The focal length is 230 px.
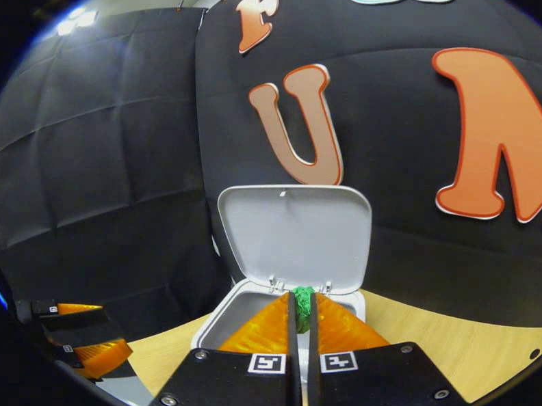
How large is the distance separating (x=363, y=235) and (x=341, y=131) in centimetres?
26.1

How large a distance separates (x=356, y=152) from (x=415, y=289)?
1.292ft

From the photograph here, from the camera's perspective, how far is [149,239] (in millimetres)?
698

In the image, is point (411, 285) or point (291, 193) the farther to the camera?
point (411, 285)

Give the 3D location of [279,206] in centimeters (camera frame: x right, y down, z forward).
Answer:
(0.9, 0.4, 24.6)

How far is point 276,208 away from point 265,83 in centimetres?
43.0

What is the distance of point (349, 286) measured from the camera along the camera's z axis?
28.6cm

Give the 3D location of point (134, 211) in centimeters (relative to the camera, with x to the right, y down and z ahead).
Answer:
(-47.0, 3.4, 65.3)

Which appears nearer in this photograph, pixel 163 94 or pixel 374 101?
pixel 374 101

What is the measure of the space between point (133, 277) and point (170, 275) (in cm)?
15.2

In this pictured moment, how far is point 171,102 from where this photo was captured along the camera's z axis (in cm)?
68.1

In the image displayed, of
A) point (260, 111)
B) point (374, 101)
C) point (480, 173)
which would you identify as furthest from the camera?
point (260, 111)

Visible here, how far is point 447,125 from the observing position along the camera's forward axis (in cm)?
23.8

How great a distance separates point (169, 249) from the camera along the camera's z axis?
75.3 centimetres

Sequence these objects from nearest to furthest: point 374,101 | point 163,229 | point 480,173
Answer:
point 480,173
point 374,101
point 163,229

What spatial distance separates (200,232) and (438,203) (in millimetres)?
795

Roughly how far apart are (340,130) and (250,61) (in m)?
0.36

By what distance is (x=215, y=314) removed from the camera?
10.67 inches

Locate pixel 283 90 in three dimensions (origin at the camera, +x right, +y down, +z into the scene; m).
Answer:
(0.024, -0.302, 0.461)

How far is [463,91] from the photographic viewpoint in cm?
18.4

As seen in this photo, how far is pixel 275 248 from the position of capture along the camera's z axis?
0.28m

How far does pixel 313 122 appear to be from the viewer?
407mm

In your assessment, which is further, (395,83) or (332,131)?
(332,131)
